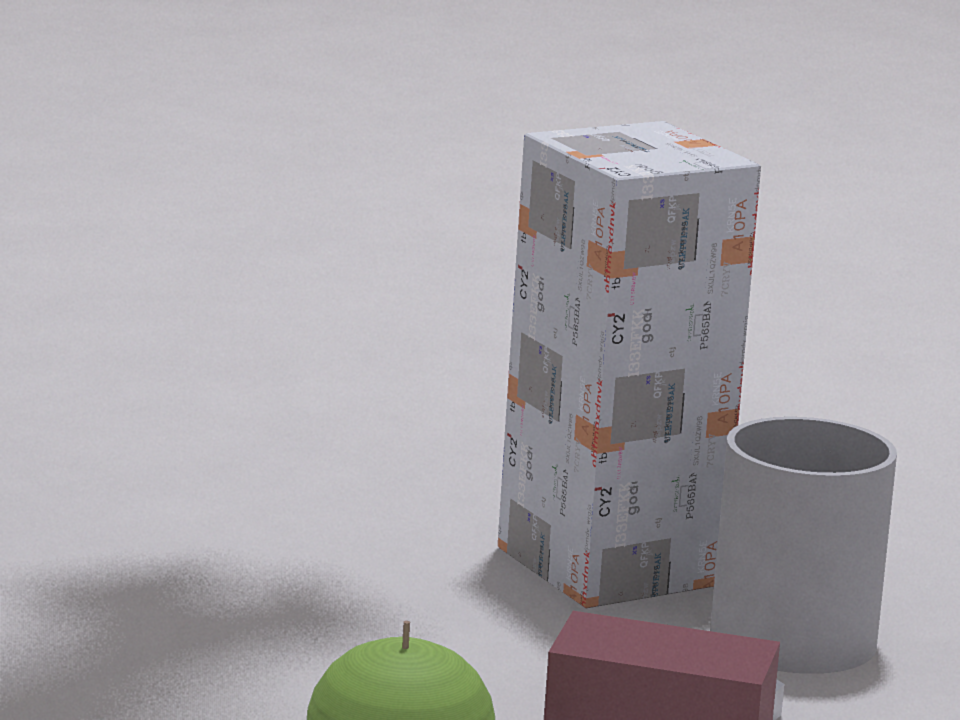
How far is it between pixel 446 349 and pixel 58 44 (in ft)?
2.246

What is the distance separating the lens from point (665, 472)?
56.36 inches

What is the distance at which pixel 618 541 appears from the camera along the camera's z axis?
56.31 inches

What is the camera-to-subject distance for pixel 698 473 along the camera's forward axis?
4.727ft

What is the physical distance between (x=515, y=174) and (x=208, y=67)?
1.023 ft

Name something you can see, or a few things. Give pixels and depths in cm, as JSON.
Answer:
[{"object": "mug", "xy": [804, 540], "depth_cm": 136.3}]

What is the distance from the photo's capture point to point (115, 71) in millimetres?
2279

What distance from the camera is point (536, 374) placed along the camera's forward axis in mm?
1447

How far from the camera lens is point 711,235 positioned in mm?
1405

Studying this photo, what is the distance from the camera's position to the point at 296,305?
1811 millimetres

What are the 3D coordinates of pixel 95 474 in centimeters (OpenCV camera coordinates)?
(-17.7, 5.3, 155.1)

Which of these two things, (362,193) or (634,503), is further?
(362,193)

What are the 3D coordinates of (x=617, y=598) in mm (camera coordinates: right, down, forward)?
(59, 102, 1439)

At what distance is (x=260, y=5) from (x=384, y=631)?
1169 millimetres

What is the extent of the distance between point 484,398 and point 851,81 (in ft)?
2.532

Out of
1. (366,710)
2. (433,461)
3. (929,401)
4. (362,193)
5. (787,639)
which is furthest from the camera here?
(362,193)

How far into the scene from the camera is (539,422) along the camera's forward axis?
4.753 ft

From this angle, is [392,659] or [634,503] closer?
[392,659]
